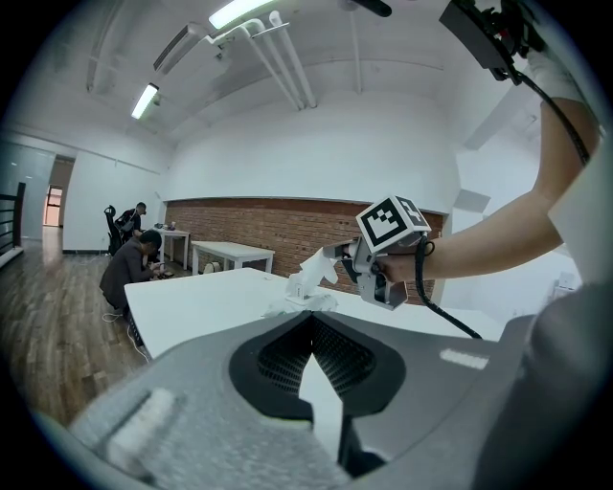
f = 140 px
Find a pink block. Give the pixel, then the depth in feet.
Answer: not in this picture
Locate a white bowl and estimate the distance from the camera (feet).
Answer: not in frame
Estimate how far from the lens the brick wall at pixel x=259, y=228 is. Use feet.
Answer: 6.0
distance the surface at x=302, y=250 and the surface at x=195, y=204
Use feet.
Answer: 7.6
